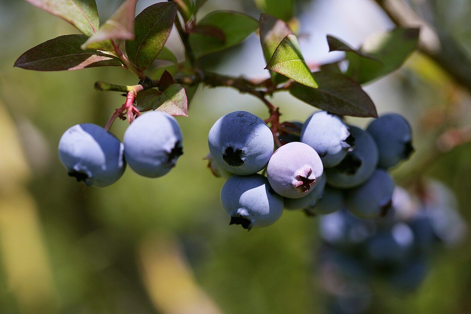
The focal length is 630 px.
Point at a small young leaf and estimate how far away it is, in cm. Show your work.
Position in the image: (64, 56)
Opposite edges: (18, 57), (117, 59)
Size in the image = √((117 - 18)² + (59 - 57)²) = 99 px
Physical size ≈ 2.1 cm
Distance = focal length · physical size / size in the image = 630 · 2.1 / 99 = 13.4 cm
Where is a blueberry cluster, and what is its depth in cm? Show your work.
Position in the image: (307, 166)
Opposite edges: (215, 170), (410, 153)
Size in the image = √((410 - 215)² + (170 - 153)²) = 196 px
Physical size ≈ 4.4 cm
Distance = focal length · physical size / size in the image = 630 · 4.4 / 196 = 14.1 cm
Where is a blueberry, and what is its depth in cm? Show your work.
Position in the image: (92, 155)
Opposite edges: (64, 134), (120, 177)
Size in the image = √((120 - 64)² + (177 - 134)²) = 71 px
Physical size ≈ 1.5 cm
Distance = focal length · physical size / size in the image = 630 · 1.5 / 71 = 13.3 cm
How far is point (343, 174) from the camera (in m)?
0.152
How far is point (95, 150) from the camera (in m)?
0.128
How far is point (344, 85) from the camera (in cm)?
14.8
